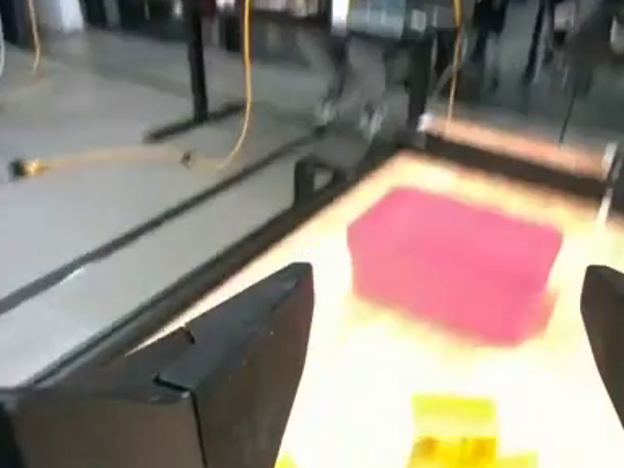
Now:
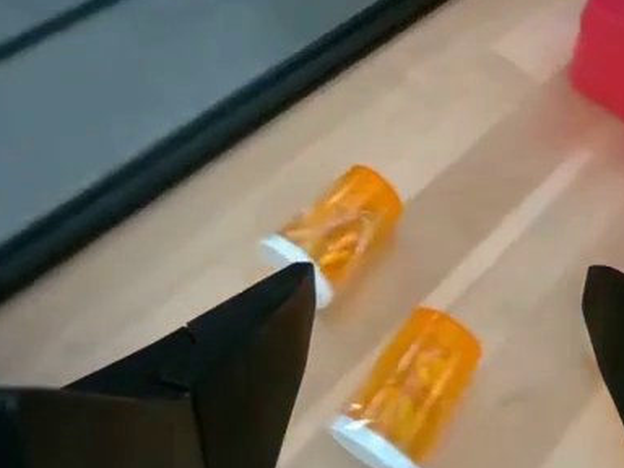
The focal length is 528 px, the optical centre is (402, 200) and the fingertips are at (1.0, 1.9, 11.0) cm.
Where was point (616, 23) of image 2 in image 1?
[376, 248]
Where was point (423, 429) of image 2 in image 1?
out of view
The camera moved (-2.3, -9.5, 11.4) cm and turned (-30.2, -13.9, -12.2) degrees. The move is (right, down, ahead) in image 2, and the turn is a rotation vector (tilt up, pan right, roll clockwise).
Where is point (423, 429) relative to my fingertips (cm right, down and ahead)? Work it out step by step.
Same point in image 1: out of view, so can't triangulate
Depth ≈ 21.9 cm
Right of the camera = (x − centre x) × depth / focal length = (423 − 402) × 21.9 / 528 = 0.9 cm
Down from the camera = (y − centre y) × depth / focal length = (429 − 200) × 21.9 / 528 = 9.5 cm
From the fingertips = (right, down, depth) − fingertips = (0.9, 9.5, 21.9) − (1.0, 1.9, 11.0) = (-0.1, 7.6, 10.9) cm
Between the fingers? no
